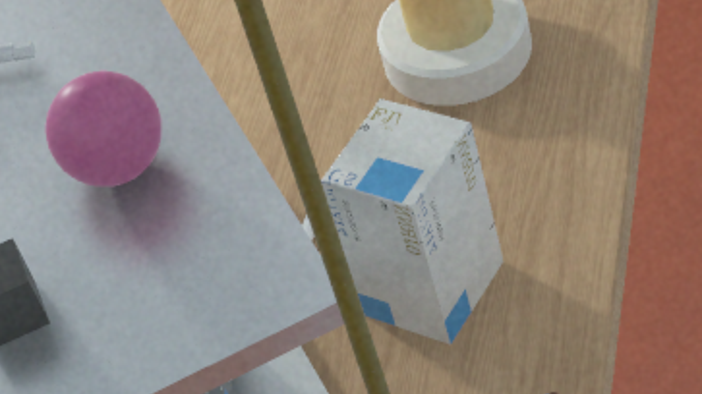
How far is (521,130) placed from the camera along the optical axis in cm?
126.9

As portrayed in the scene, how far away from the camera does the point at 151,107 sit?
893 mm

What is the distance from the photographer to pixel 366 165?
109.5 centimetres

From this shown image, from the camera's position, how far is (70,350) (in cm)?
84.9

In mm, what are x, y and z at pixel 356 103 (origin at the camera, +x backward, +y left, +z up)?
(-1321, -4, 67)

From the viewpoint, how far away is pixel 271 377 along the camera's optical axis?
1.150 meters

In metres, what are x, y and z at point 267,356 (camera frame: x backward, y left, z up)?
(-0.839, 0.038, -0.072)

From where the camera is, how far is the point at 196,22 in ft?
4.654

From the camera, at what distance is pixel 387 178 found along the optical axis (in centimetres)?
108.4

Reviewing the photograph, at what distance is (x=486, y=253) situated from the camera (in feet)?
3.833

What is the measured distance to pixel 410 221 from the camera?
1.076m
